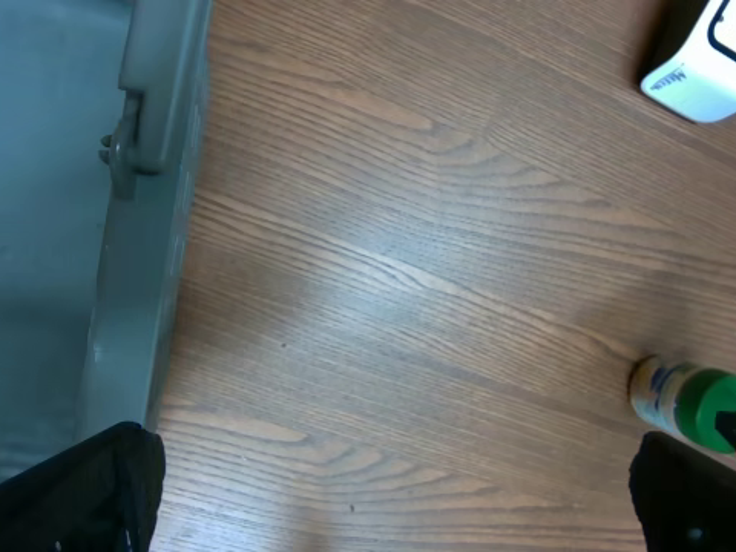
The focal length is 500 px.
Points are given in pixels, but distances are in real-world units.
The distance from the spot at pixel (477, 71) to the spot at pixel (249, 304) is 278 millimeters.
Between the spot at pixel (630, 416) and the spot at pixel (197, 295), the one closer to the camera is the spot at pixel (197, 295).
Between the spot at pixel (477, 71) and the spot at pixel (117, 256), the object deeper in the scene is the spot at pixel (477, 71).
A string stretched from the spot at pixel (505, 390) to the spot at pixel (270, 42) would measure 356 millimeters.
The depth at the spot at pixel (270, 42) is 399 millimeters.
